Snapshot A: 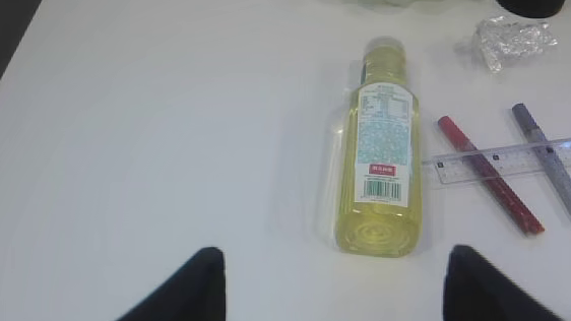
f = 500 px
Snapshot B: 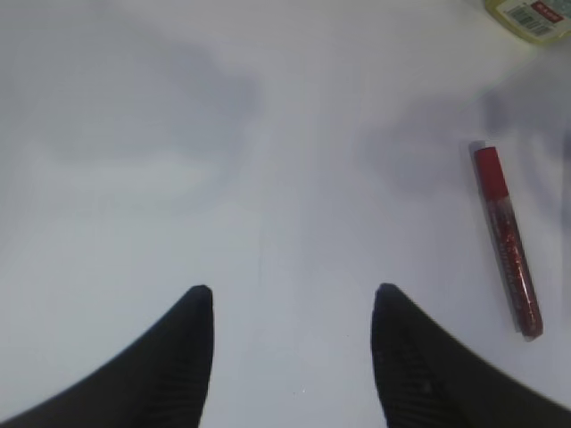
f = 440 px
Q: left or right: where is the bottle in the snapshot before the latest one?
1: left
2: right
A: 2
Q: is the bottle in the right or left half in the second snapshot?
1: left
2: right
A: 2
